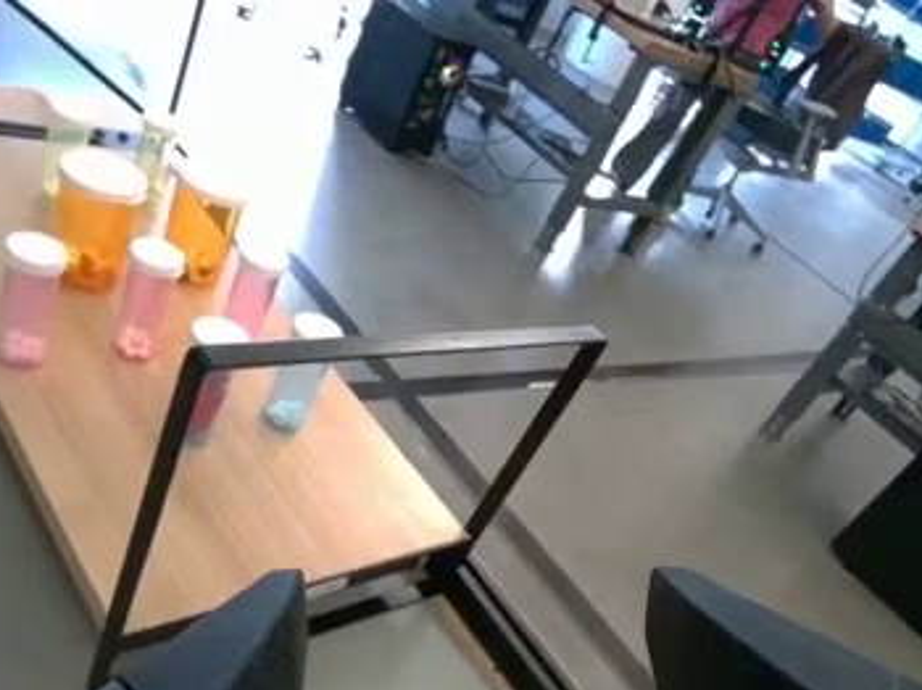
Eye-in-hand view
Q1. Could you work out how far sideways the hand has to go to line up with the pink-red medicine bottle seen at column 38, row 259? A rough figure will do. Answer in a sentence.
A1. Laterally, the pink-red medicine bottle seen at column 38, row 259 lies away from the gripper tips by 18 centimetres left.

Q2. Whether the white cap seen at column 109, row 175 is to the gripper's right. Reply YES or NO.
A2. NO

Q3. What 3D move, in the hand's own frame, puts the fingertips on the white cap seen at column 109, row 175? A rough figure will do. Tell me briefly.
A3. You'd move 17 centimetres left, 4 centimetres up and 38 centimetres forward.

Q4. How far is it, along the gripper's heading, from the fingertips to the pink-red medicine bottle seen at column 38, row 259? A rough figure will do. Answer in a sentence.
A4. The approach depth from the fingertips to the pink-red medicine bottle seen at column 38, row 259 is about 29 centimetres.

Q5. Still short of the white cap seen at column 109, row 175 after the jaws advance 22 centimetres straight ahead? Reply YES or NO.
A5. YES

